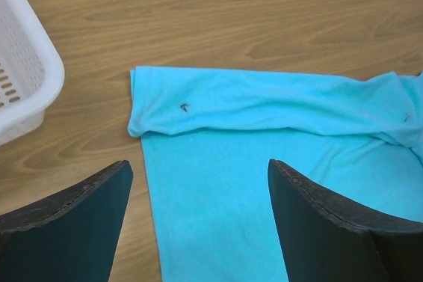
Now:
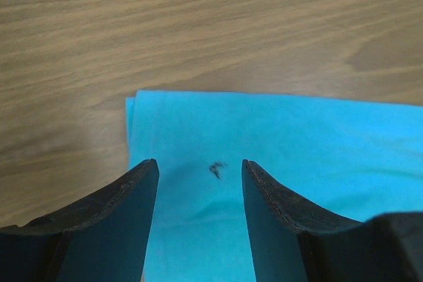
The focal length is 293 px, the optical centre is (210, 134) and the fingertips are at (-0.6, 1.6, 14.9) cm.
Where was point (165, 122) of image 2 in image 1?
[153, 83]
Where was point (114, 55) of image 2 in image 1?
[120, 53]
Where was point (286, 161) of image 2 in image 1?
[224, 101]
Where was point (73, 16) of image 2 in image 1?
[96, 36]
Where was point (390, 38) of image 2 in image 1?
[267, 43]
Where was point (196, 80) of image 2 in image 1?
[167, 63]
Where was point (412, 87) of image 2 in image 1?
[284, 66]
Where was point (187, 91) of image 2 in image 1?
[165, 66]
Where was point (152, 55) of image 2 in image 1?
[141, 53]
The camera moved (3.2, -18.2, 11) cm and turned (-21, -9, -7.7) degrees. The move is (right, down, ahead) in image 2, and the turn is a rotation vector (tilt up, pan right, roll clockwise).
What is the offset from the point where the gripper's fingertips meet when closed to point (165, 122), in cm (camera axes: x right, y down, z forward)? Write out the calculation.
In image 1: (153, 83)
Lens distortion: small
Without the rotation = (153, 83) rotated by (21, 9, 7.7) degrees = (211, -44)
Disparity in y = -44 - 122 = -166 px
Pixels from centre = -44 - 134 = -178 px
Depth = (focal length * move down - pixels from centre * move ahead) / disparity = (293 * (-18.2) - (-178) * 11) / (-166) = (-5332.6 - (-1958)) / (-166) = -3374.6 / (-166) = 20.3 cm
Right of the camera = (x - centre x) * depth / focal length = (165 - 210) * 20.3 / 293 = -3.1 cm
Down from the camera = (y - centre y) * depth / focal length = (122 - 134) * 20.3 / 293 = -0.8 cm
From the fingertips = (right, down, depth) - fingertips = (-3.1, -0.8, 20.3) - (-0.6, 1.6, 14.9) = (-2.5, -2.4, 5.4) cm
Between the fingers? no
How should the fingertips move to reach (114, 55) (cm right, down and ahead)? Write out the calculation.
In image 1: (120, 53)
Lens distortion: small
Without the rotation = (120, 53) rotated by (21, 9, 7.7) degrees = (177, -87)
Disparity in y = -87 - 55 = -142 px
Pixels from centre = -87 - 134 = -221 px
Depth = (focal length * move down - pixels from centre * move ahead) / disparity = (293 * (-18.2) - (-221) * 11) / (-142) = (-5332.6 - (-2431)) / (-142) = -2901.6 / (-142) = 20.4 cm
Right of the camera = (x - centre x) * depth / focal length = (114 - 210) * 20.4 / 293 = -6.7 cm
Down from the camera = (y - centre y) * depth / focal length = (55 - 134) * 20.4 / 293 = -5.5 cm
From the fingertips = (right, down, depth) - fingertips = (-6.7, -5.5, 20.4) - (-0.6, 1.6, 14.9) = (-6.1, -7.1, 5.5) cm
Between the fingers? no
